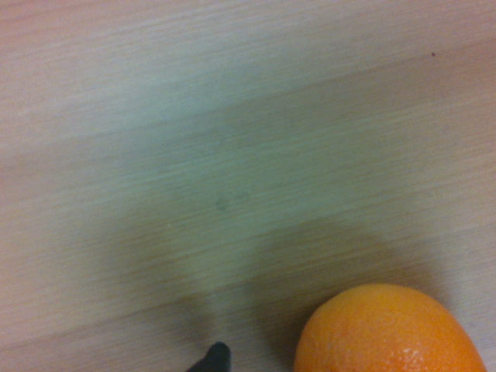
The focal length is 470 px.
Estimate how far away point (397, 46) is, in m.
0.130
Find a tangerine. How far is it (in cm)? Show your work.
Pixel: (391, 329)
Endpoints: (304, 327), (462, 327)
Size in pixels = 462 - 304 = 158 px
True size: about 3.8 cm
Distance = focal length * true size / size in pixels = 470 * 3.8 / 158 = 11.3 cm
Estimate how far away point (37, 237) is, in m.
0.128
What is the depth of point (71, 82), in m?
0.124
